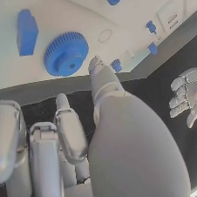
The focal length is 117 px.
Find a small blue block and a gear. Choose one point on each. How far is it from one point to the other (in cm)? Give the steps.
Small blue block: pixel (27, 31), depth ≈ 6.8 cm
Gear: pixel (65, 53), depth ≈ 12.7 cm
Gap across the image ≈ 1.6 cm
Depth gap = 12.7 − 6.8 = 5.9 cm
Total distance = √(gap across the image² + depth gap²) = √(1.6² + 5.9²) = 6.1 cm
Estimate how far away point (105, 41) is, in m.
0.18
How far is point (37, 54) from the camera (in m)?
0.12
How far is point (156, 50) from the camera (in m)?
0.28
